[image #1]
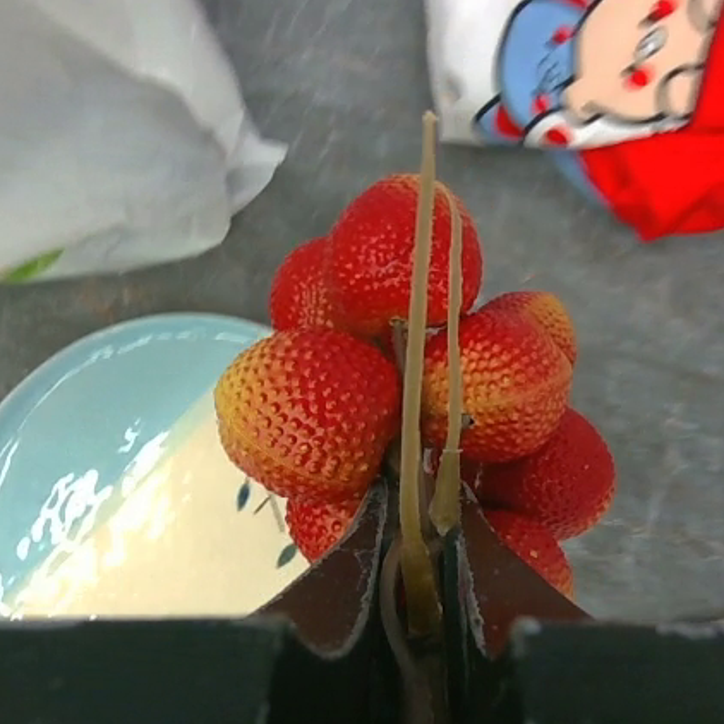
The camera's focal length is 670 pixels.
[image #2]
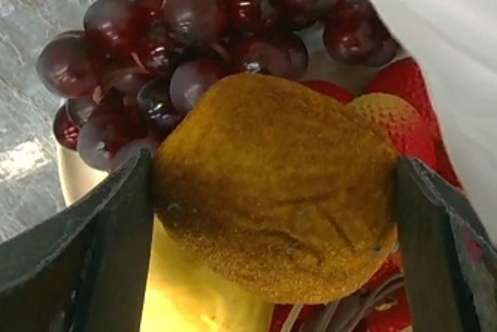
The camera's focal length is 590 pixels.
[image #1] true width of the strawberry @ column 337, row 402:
1.5 inches
